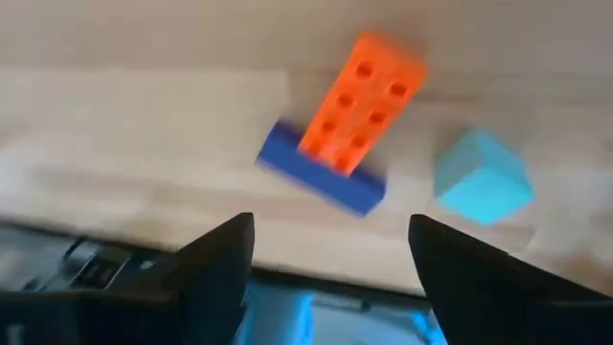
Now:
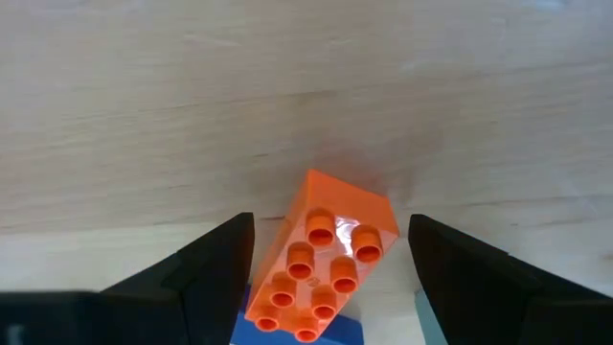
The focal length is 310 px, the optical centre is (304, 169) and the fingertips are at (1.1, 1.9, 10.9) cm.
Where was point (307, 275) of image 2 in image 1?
[350, 102]
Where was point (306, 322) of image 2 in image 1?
[344, 150]
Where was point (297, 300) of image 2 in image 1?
[339, 128]
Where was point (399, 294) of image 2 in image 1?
[421, 158]
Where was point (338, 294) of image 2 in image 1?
[371, 125]
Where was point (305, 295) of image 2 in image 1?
[346, 125]
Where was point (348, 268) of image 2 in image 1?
[381, 102]
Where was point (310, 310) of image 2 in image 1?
[348, 139]
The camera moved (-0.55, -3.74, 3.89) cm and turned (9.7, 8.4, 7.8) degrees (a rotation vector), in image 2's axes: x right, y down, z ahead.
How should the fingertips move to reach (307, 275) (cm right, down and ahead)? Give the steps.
In image 1: (350, 102)
Lens distortion: small
Without the rotation = (350, 102) rotated by (-9.7, -8.4, -7.8) degrees = (298, 153)
Shift in y = 153 - 275 = -122 px
Pixels from centre = 153 - 169 = -16 px
Depth = (focal length × move down - pixels from centre × move ahead) / shift = (310 × (-3.74) - (-16) × 3.89) / (-122) = (-1159.4 - (-62.24)) / (-122) = -1097.16 / (-122) = 9.0 cm
Right of the camera = (x - centre x) × depth / focal length = (307 - 304) × 9.0 / 310 = 0.1 cm
Down from the camera = (y - centre y) × depth / focal length = (275 - 169) × 9.0 / 310 = 3.1 cm
Offset = (right, down, depth) - fingertips = (0.1, 3.1, 9.0) - (1.1, 1.9, 10.9) = (-1.0, 1.2, -1.9) cm
Would closing now pinch that exact spot? yes
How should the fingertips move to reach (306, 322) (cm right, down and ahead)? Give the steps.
In image 1: (344, 150)
Lens distortion: small
Without the rotation = (344, 150) rotated by (-9.7, -8.4, -7.8) degrees = (299, 200)
Shift in y = 200 - 322 = -122 px
Pixels from centre = 200 - 169 = 31 px
Depth = (focal length × move down - pixels from centre × move ahead) / shift = (310 × (-3.74) - 31 × 3.89) / (-122) = (-1159.4 - 120.59) / (-122) = -1279.99 / (-122) = 10.5 cm
Right of the camera = (x - centre x) × depth / focal length = (306 - 304) × 10.5 / 310 = 0.1 cm
Down from the camera = (y - centre y) × depth / focal length = (322 - 169) × 10.5 / 310 = 5.2 cm
Offset = (right, down, depth) - fingertips = (0.1, 5.2, 10.5) - (1.1, 1.9, 10.9) = (-1.0, 3.3, -0.4) cm
Would closing now pinch that exact spot? no
